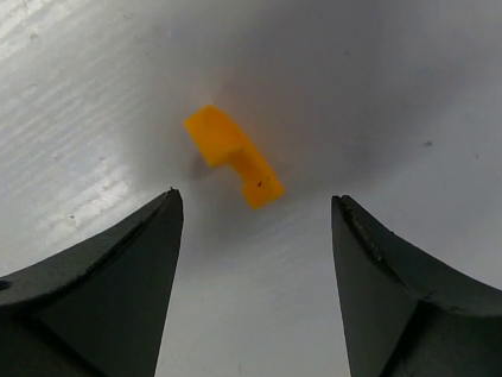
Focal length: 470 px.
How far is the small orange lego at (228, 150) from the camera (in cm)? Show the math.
True size ≈ 4.2 cm
Opposite edges: (197, 111), (269, 202)
Size in pixels = √((269 − 197)² + (202 − 111)²) = 116 px
Depth = focal length × true size ÷ size in pixels = 470 × 4.2 ÷ 116 = 17.0 cm
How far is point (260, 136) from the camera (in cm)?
15.8
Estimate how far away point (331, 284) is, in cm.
18.8
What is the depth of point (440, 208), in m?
0.18
